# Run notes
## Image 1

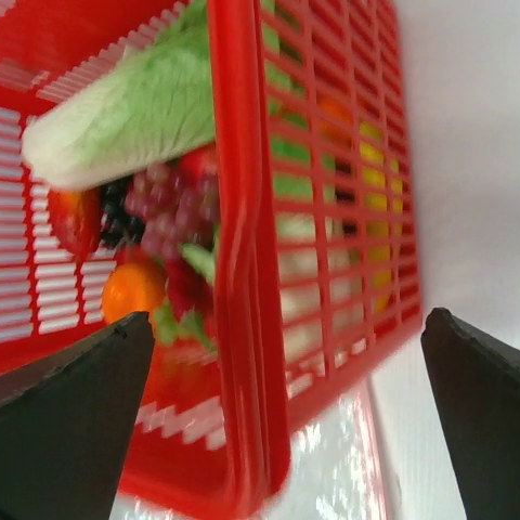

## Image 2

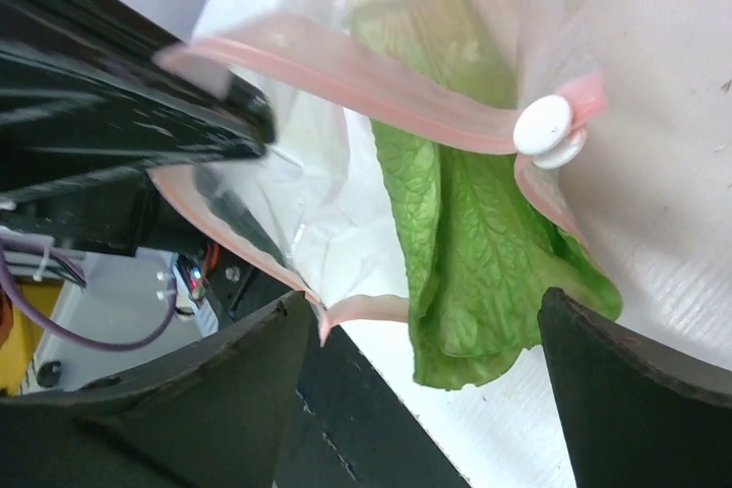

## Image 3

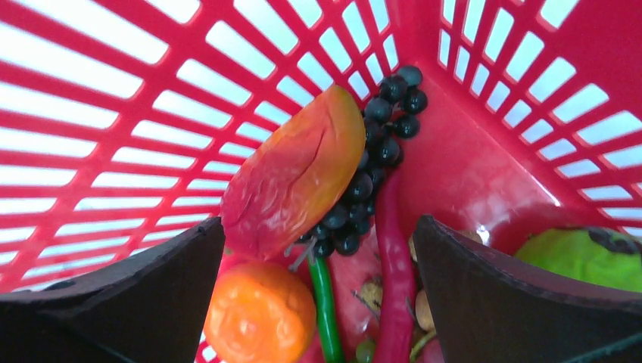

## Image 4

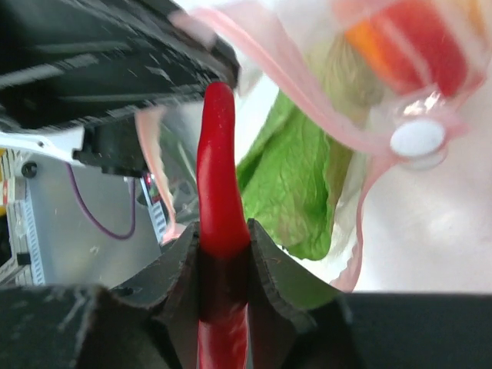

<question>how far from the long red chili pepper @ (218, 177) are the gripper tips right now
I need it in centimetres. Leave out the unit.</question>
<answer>4.6</answer>
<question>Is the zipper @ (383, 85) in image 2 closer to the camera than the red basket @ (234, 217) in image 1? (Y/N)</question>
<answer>Y</answer>
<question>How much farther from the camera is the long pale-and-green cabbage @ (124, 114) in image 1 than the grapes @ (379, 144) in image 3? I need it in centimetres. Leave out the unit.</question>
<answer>10.2</answer>
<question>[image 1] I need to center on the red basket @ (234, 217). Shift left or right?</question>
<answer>left</answer>
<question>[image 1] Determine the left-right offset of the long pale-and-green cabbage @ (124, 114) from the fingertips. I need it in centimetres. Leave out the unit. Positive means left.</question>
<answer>10.8</answer>
